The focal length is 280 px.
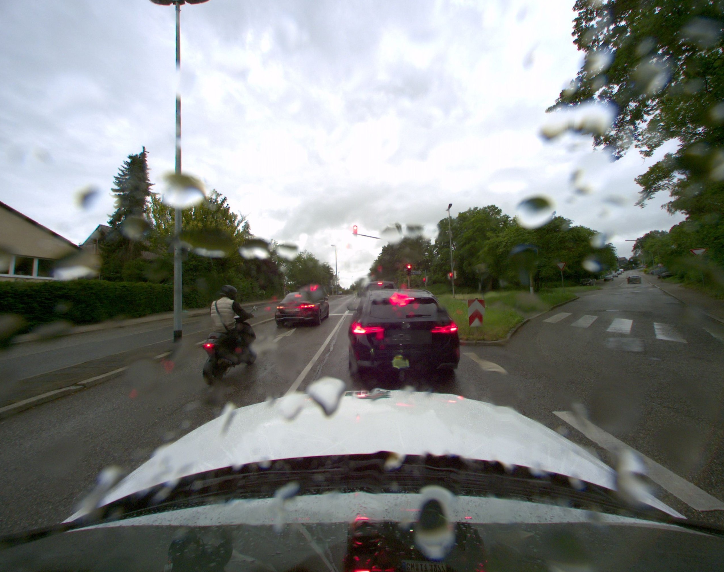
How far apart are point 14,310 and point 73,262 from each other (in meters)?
12.5

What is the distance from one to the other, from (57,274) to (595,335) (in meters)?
31.3

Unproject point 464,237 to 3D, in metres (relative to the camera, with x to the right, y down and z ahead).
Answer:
(16.10, -7.46, 42.99)

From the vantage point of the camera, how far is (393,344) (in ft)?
13.9

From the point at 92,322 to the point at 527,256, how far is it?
78.5 feet

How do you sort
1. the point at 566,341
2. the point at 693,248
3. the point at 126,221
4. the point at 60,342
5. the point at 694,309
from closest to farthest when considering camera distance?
the point at 566,341
the point at 60,342
the point at 694,309
the point at 693,248
the point at 126,221

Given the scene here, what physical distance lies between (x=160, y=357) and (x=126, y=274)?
74.5 feet

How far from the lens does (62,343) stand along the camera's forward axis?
9824 mm

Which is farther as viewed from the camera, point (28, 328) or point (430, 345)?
point (28, 328)

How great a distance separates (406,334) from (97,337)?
42.3 ft

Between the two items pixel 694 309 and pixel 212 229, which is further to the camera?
pixel 212 229

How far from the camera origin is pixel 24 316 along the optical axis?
11.8 metres

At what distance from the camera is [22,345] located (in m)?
9.96

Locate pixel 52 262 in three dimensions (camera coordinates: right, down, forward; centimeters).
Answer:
(-2417, -181, 2193)

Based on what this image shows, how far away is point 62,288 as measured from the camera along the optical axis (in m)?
13.4

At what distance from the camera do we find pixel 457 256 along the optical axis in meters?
44.5

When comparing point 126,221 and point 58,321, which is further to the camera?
point 126,221

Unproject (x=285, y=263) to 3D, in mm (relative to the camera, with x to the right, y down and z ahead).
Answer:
(-19929, -5932, 72963)

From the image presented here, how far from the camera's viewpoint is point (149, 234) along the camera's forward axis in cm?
2550

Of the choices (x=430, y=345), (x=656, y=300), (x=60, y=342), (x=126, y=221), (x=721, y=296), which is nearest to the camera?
(x=430, y=345)

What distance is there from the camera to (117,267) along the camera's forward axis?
80.9ft

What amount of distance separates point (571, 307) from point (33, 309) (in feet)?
83.9

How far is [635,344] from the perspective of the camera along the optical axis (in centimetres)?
645
